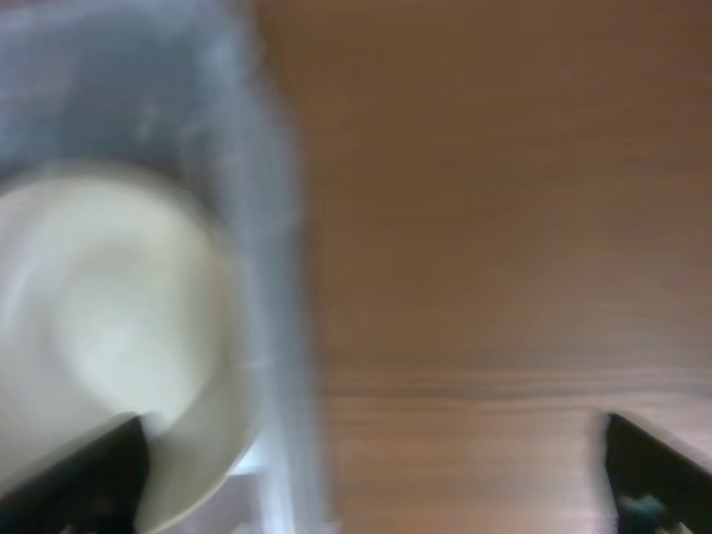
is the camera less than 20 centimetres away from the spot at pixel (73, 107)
No

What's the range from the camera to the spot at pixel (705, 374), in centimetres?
About 28.2 centimetres

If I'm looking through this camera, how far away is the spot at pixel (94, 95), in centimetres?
About 32.8 centimetres

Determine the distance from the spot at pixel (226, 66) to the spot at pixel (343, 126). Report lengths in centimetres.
About 8.8 centimetres

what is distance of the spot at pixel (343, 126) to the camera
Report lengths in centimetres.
About 30.7 centimetres

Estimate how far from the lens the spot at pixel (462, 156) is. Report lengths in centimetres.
About 29.6 centimetres

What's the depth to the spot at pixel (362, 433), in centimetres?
About 31.6 centimetres

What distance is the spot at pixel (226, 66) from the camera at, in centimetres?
About 31.5 centimetres

